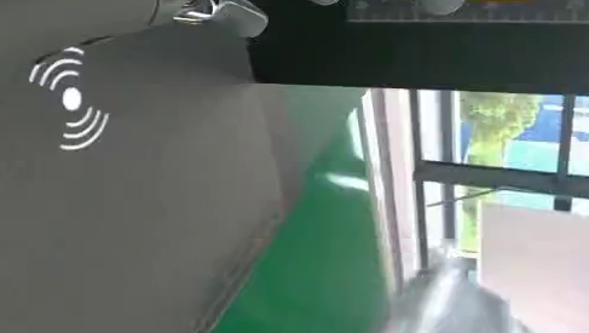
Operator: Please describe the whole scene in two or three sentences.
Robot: A large grey surface with a white symbol of a dot and curved lines fills the left side, and a black area runs along the top. A shiny green surface lies in the middle, with a blurry silvery shape near the bottom. On the right, a dark-framed window looks out onto greenery, with a pale panel in front of it.
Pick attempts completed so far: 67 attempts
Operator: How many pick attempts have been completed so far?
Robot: So far, 67 attempts have been completed.
Operator: Distance of pixel column 523, row 56 from the lens?
Robot: 0.294 m.
Operator: Does the black post at column 564, row 12 sit beyond the 0.38 m mark from the camera? Yes or no?
Robot: No.
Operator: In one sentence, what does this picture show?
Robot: It shows an indoor view of a grey surface with a white symbol, a shiny green area and a bright window on the right.
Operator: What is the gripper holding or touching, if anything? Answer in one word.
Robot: Unclear
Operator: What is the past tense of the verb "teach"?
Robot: The past tense of "teach" is "taught".
Operator: What's the distance from my viewpoint to pixel column 570, row 26?
Robot: 0.273 m.
